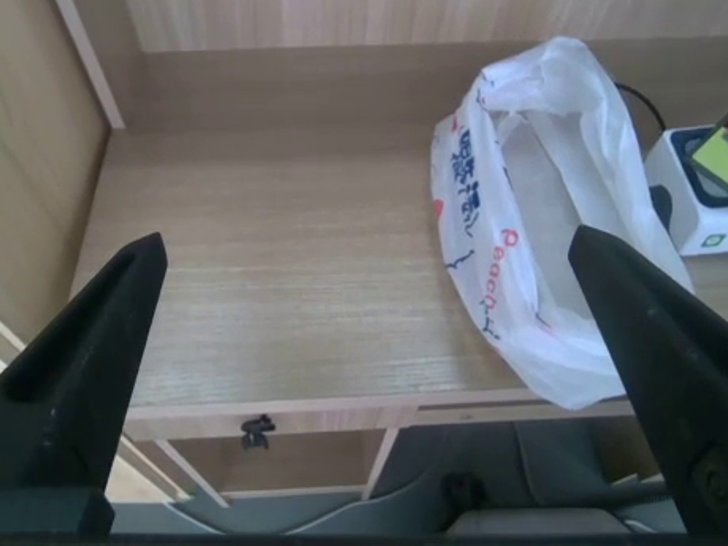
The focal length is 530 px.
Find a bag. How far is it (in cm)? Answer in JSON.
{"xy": [536, 173], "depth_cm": 55.9}
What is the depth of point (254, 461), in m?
0.985
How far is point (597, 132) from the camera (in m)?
0.505
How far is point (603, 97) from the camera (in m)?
0.501
